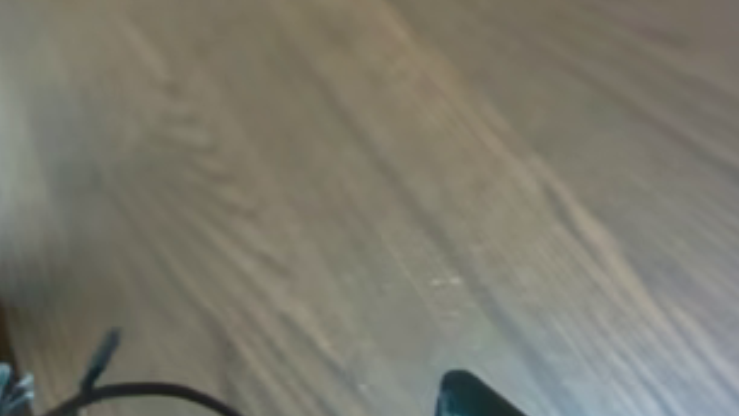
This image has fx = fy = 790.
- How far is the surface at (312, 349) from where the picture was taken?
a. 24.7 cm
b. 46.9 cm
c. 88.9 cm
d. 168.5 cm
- b. 46.9 cm
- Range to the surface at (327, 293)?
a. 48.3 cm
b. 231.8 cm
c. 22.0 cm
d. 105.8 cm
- a. 48.3 cm
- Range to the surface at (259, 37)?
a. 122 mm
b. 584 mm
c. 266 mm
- b. 584 mm
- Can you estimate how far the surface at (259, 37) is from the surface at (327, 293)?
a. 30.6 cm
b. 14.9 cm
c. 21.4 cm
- c. 21.4 cm
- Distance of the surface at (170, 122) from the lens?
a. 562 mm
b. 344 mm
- a. 562 mm
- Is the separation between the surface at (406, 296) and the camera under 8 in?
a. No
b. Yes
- a. No
